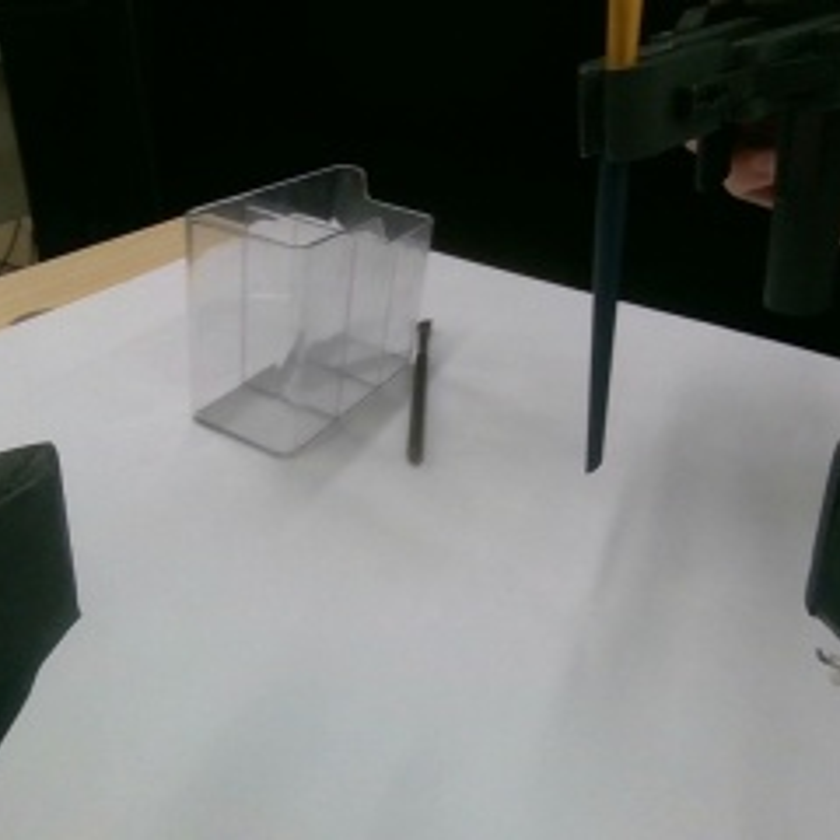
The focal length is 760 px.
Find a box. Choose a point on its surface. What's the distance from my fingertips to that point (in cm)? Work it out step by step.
Where the fingertips would meet: at (429, 470), depth ≈ 11.4 cm
Box: at (306, 306), depth ≈ 31.0 cm
Forward = object depth - fingertip depth = 31.0 - 11.4 = 19.6 cm
Right of the fingertips ≈ -3.3 cm
Down from the fingertips ≈ -5.4 cm
Straight-line distance = √(forward² + right² + down²) = √(19.6² + (-3.3)² + (-5.4)²) = 20.6 cm
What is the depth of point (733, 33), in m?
0.232
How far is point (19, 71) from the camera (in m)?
1.190
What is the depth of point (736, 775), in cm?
23.1
